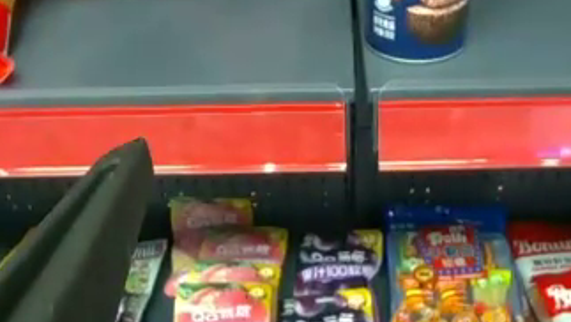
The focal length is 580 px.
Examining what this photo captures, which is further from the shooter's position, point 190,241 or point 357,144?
point 190,241

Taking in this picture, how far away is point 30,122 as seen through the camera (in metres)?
0.349

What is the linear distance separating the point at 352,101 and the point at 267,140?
54mm

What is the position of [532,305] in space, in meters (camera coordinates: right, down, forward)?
(0.295, 0.173, 0.656)

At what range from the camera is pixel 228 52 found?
37.3 cm

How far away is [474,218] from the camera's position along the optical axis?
0.741 m

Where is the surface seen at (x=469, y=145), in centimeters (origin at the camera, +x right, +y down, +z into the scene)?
(10.4, -0.8, 31.9)

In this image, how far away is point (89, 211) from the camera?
10.4 centimetres

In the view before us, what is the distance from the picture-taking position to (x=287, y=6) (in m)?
0.426

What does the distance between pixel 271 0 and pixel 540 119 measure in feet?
0.716

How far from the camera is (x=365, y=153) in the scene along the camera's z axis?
1.134 ft

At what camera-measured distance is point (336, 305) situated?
687mm

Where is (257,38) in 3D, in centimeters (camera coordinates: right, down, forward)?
(-1.8, -8.0, 38.7)

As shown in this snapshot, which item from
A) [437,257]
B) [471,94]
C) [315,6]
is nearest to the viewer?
[471,94]

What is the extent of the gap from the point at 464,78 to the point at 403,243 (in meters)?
0.425

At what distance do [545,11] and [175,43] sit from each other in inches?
9.96

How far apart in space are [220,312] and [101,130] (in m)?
0.377

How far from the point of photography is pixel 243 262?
734 millimetres

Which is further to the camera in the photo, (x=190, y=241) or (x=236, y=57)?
(x=190, y=241)

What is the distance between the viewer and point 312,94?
328 millimetres

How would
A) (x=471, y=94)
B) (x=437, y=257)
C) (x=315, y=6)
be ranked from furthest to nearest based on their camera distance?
(x=437, y=257) → (x=315, y=6) → (x=471, y=94)

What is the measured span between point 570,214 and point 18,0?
0.708 metres

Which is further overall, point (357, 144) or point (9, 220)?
point (9, 220)
